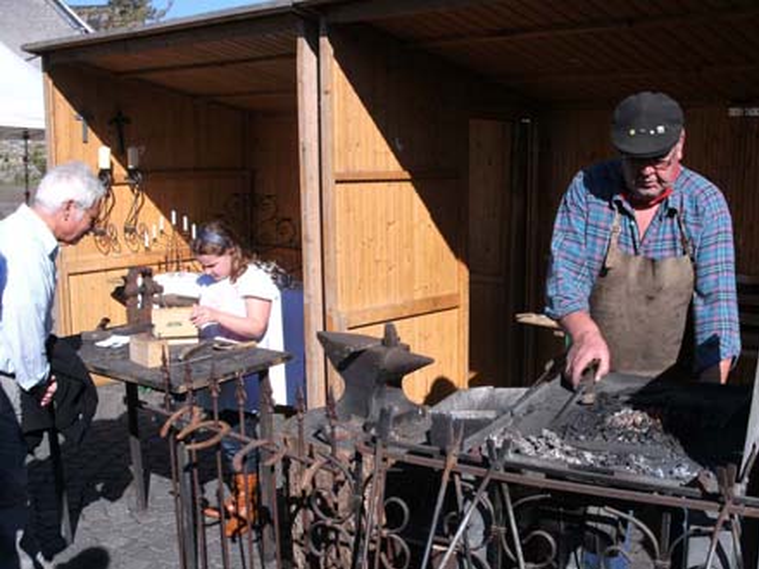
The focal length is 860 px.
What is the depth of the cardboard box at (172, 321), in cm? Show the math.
Endpoints: (152, 329), (198, 329)
Real size ≈ 26.6 cm
Apparent size = 198 − 152 = 46 px
Distance = focal length × real size / apparent size = 860 × 26.6 / 46 = 497.3 cm
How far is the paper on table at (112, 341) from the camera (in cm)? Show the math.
Endpoints: (96, 342), (128, 343)
Real size ≈ 19.9 cm
Apparent size = √((128 − 96)² + (343 − 342)²) = 32 px
Distance = focal length × real size / apparent size = 860 × 19.9 / 32 = 534.8 cm
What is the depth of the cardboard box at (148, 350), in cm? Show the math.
Endpoints: (128, 350), (166, 350)
Real size ≈ 21.1 cm
Apparent size = 166 − 128 = 38 px
Distance = focal length × real size / apparent size = 860 × 21.1 / 38 = 477.5 cm
